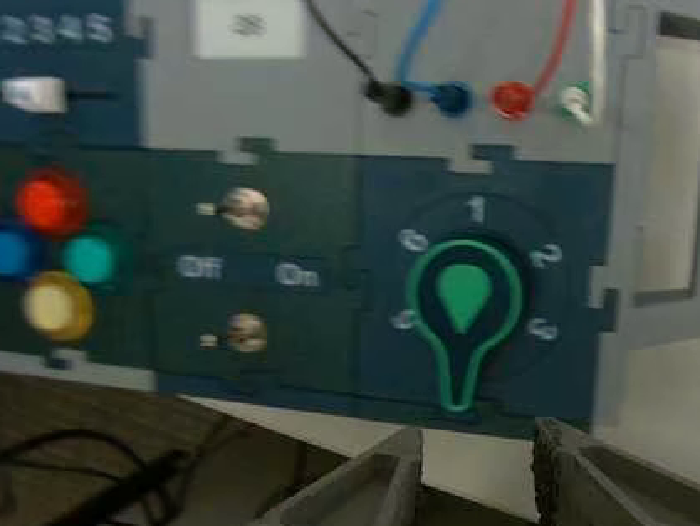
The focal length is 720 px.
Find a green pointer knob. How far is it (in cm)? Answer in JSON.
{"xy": [464, 279], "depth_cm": 25.9}
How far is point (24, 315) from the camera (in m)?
0.340
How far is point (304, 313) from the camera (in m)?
0.301
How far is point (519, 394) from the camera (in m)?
0.281
